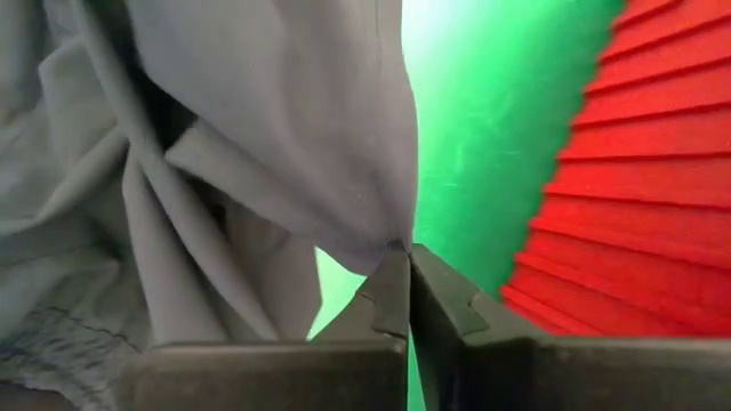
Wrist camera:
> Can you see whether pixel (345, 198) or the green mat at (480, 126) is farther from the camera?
The green mat at (480, 126) sits farther back.
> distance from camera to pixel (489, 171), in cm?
Approximately 31.8 cm.
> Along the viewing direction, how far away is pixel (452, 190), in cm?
Somewhere near 30.8 cm.
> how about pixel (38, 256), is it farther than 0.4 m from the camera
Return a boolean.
false
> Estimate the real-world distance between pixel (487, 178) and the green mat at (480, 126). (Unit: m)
It comes to 0.045 m.
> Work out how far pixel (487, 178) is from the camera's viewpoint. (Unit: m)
0.318 m from the camera.
